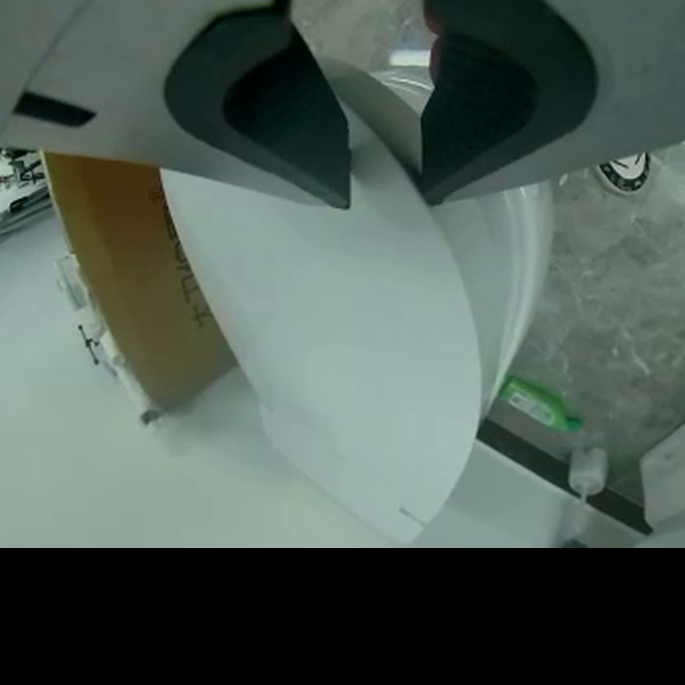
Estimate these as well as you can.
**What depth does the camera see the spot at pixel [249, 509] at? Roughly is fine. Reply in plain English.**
Looking through the camera, the spot at pixel [249, 509] is about 57 centimeters away.

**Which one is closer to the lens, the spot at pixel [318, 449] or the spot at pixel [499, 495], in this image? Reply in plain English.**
Of the spot at pixel [499, 495] and the spot at pixel [318, 449], the one nearer the lens is the spot at pixel [318, 449].

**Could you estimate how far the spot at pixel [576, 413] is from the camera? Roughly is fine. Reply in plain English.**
In this image, the depth of the spot at pixel [576, 413] is roughly 58 centimeters.

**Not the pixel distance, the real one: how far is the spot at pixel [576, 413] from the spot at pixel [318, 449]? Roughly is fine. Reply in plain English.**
From the spot at pixel [576, 413] to the spot at pixel [318, 449] it is 68 centimeters.

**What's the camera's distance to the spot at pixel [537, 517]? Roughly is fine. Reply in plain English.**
From the lens, the spot at pixel [537, 517] is about 50 centimeters away.

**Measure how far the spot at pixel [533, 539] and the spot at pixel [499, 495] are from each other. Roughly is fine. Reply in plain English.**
As the crow flies, the spot at pixel [533, 539] to the spot at pixel [499, 495] is 15 centimeters.

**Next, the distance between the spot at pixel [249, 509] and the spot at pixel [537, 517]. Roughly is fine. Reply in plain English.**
The distance of the spot at pixel [249, 509] from the spot at pixel [537, 517] is about 75 centimeters.

